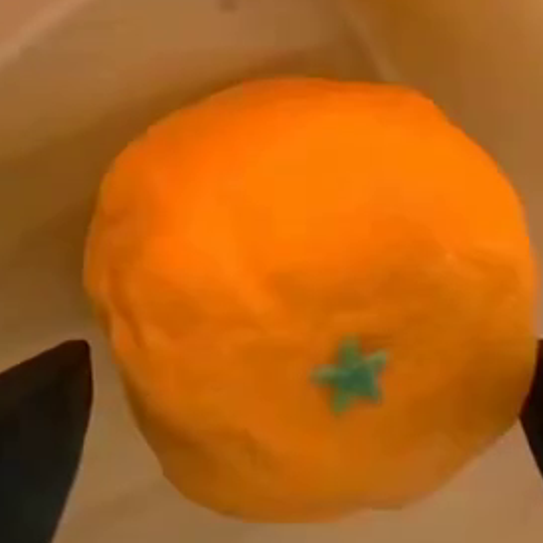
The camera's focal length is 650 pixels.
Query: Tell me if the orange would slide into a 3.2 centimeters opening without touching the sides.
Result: No
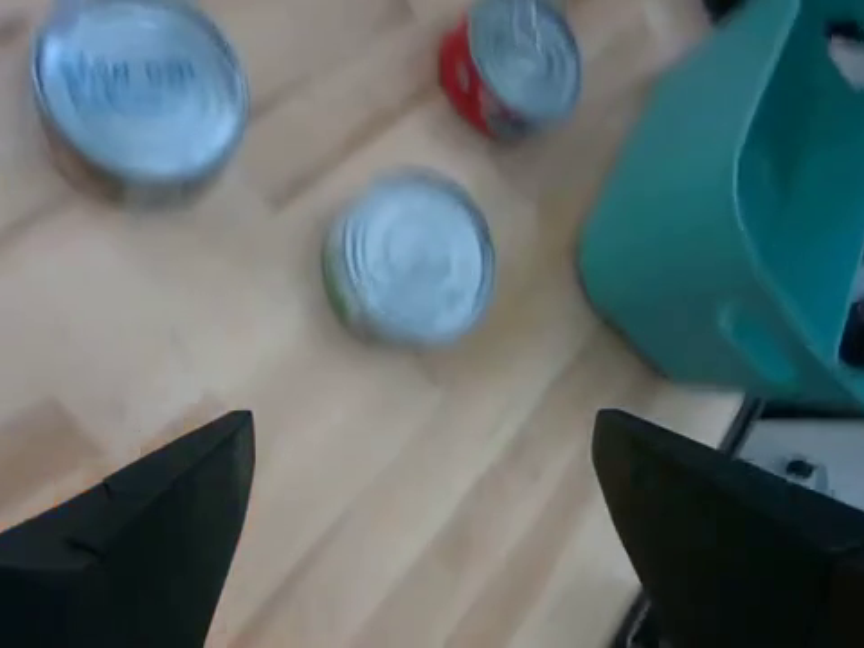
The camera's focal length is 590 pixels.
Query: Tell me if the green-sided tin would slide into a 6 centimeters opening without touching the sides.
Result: No
